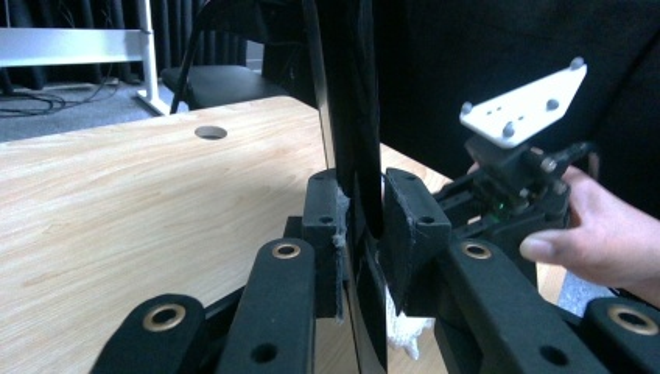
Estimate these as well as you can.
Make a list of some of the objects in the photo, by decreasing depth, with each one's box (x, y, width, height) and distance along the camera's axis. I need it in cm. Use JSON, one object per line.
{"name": "black curtain", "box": [0, 0, 246, 92], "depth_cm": 191.0}
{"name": "black cable", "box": [0, 64, 120, 54], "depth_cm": 167.4}
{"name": "white metal frame", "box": [0, 0, 170, 114], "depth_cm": 139.5}
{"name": "black curtain", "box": [375, 0, 285, 218], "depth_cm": 126.9}
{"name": "black chair", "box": [162, 0, 143, 114], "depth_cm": 100.9}

